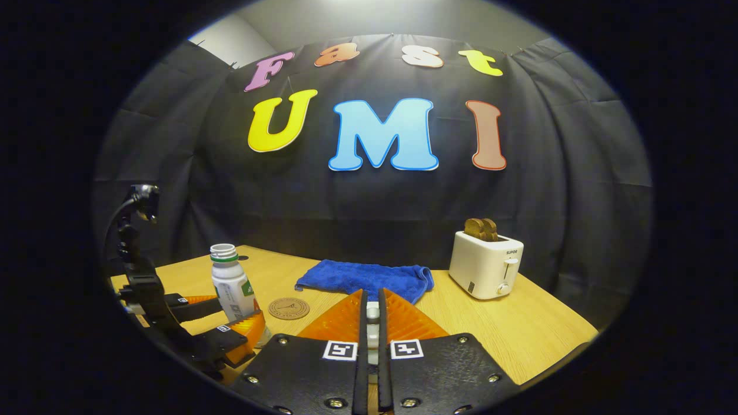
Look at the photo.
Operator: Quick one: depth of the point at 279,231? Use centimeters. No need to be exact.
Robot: 71 centimeters.
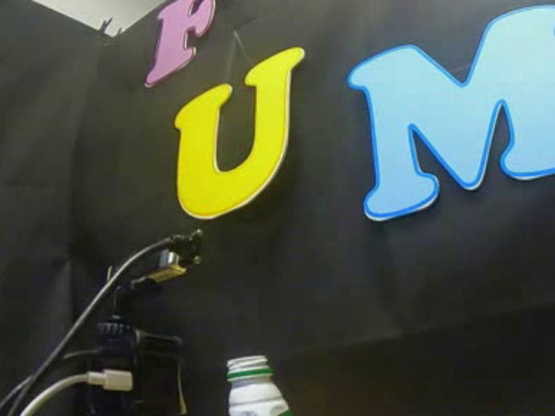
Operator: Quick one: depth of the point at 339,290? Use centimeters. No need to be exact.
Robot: 72 centimeters.
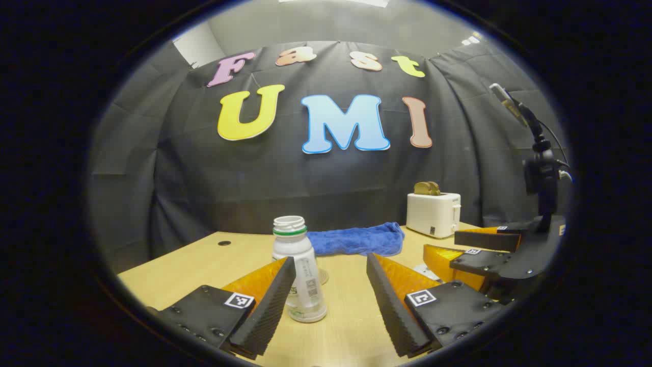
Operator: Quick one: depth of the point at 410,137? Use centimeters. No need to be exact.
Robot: 67 centimeters.
